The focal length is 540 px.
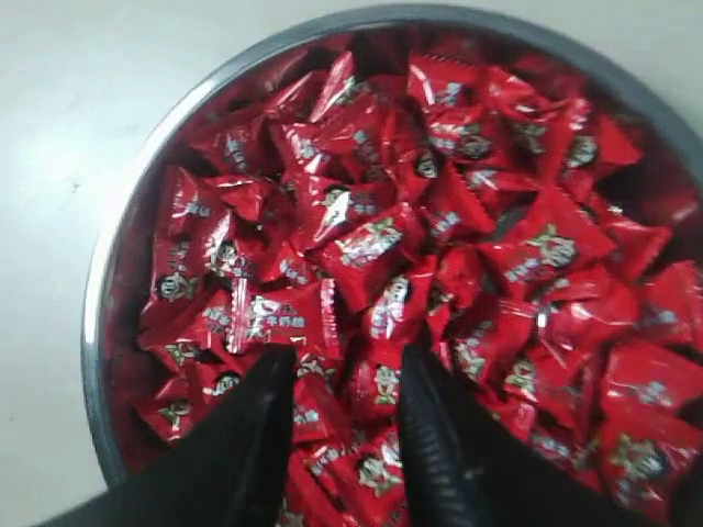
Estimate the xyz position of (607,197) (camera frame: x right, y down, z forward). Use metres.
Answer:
(0.092, -0.016, 0.195)

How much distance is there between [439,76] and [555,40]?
0.04 meters

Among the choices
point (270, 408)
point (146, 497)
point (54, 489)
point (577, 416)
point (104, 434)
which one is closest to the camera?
point (146, 497)

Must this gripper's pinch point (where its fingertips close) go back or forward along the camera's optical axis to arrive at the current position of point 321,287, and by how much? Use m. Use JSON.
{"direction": "forward", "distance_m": 0.086}

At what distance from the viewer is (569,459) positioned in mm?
177

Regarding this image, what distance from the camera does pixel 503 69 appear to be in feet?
0.66

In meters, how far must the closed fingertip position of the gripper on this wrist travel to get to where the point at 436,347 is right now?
0.08

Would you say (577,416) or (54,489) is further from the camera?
(54,489)

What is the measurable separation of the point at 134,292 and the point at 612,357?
0.18m

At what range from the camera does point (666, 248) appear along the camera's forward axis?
0.19m

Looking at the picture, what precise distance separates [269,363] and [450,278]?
105 millimetres

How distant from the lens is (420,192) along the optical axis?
0.20m

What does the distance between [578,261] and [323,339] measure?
0.310 ft

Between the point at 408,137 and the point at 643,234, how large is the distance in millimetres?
87

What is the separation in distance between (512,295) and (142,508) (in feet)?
0.53

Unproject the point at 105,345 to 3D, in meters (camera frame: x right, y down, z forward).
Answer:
(-0.093, 0.040, 0.209)

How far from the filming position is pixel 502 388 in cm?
19.1

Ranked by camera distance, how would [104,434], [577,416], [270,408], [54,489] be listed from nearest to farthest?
1. [270,408]
2. [577,416]
3. [104,434]
4. [54,489]

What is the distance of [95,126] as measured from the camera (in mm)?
270

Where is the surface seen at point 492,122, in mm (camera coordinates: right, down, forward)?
(50, -41, 190)

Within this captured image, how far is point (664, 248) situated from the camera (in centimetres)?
18.7

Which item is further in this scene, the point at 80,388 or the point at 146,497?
the point at 80,388

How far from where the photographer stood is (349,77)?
21.0 centimetres

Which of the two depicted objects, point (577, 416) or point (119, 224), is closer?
point (577, 416)

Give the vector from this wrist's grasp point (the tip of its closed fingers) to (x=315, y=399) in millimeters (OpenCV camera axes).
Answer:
(-12, 25, 75)

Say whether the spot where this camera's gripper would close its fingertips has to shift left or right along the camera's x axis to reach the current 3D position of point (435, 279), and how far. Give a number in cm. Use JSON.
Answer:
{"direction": "right", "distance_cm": 3.2}

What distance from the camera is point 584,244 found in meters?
0.19
